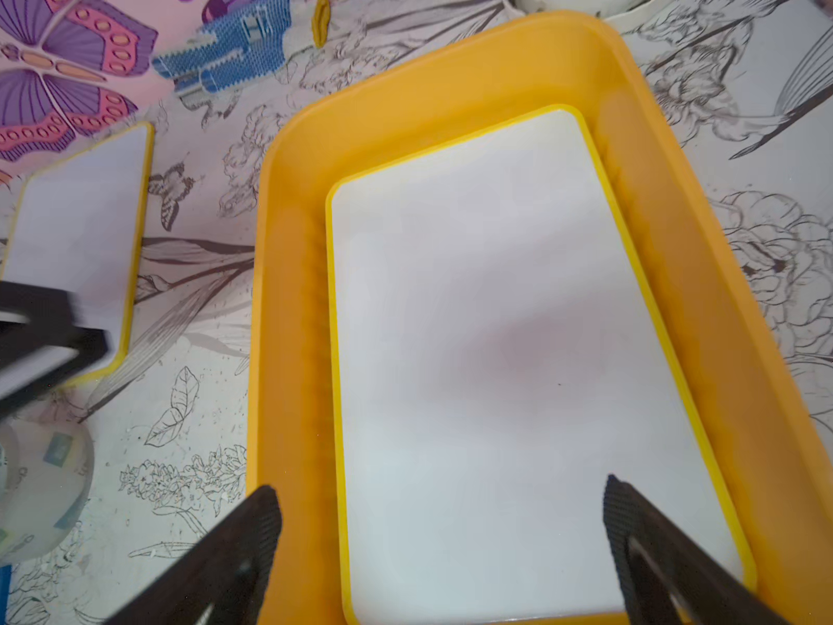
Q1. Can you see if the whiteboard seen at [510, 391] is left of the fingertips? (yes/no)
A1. no

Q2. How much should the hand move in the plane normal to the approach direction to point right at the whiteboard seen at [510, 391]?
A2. right 1.7 inches; down 2.4 inches

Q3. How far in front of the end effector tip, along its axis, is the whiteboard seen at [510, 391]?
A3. 4.7 inches

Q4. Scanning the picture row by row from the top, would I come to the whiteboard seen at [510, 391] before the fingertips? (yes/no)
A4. yes

